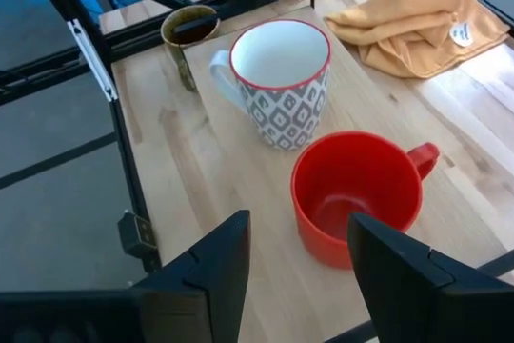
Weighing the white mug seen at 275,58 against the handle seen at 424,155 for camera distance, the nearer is the handle.
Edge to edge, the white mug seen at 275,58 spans 0.094 m.
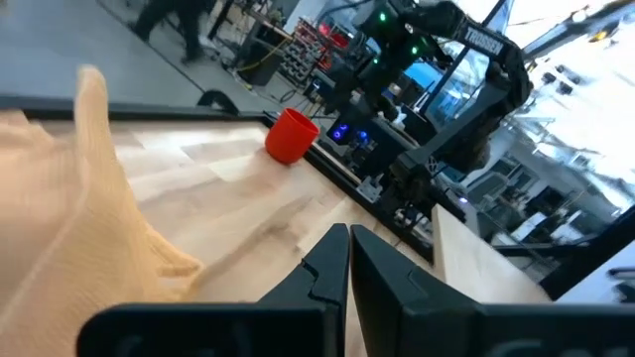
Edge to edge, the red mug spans 0.082 m.
